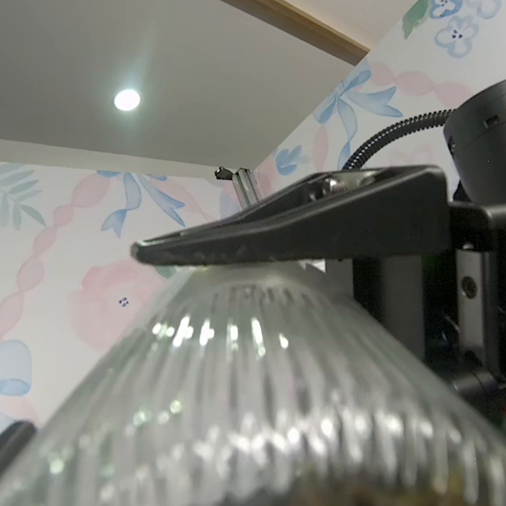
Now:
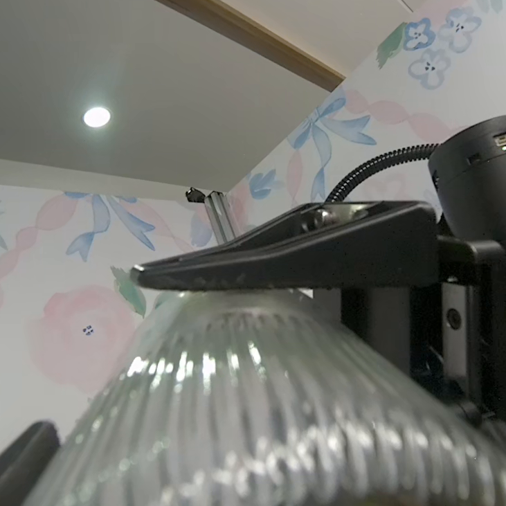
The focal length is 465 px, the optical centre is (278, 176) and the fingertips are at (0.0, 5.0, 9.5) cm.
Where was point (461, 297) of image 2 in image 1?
[476, 265]
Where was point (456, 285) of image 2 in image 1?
[471, 252]
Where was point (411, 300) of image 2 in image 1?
[424, 269]
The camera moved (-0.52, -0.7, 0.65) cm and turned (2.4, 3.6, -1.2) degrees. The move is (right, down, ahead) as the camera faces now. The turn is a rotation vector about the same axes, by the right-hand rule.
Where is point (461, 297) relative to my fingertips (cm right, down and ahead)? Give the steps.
Same point in image 1: (476, 265)
Lens distortion: small, but non-square pixels can throw off triangulation
Depth ≈ 13.6 cm
Right of the camera ≈ 5.4 cm
Down from the camera ≈ 3.3 cm
Offset = (right, down, depth) − fingertips = (5.4, 3.3, 13.6) − (0.0, 5.0, 9.5) = (5.4, -1.7, 4.1) cm
Between the fingers? no
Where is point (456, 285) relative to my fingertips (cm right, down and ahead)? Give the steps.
Same point in image 1: (471, 252)
Lens distortion: small, but non-square pixels can throw off triangulation
Depth ≈ 13.9 cm
Right of the camera ≈ 5.3 cm
Down from the camera ≈ 3.1 cm
Offset = (right, down, depth) − fingertips = (5.3, 3.1, 13.9) − (0.0, 5.0, 9.5) = (5.3, -1.9, 4.4) cm
Between the fingers? no
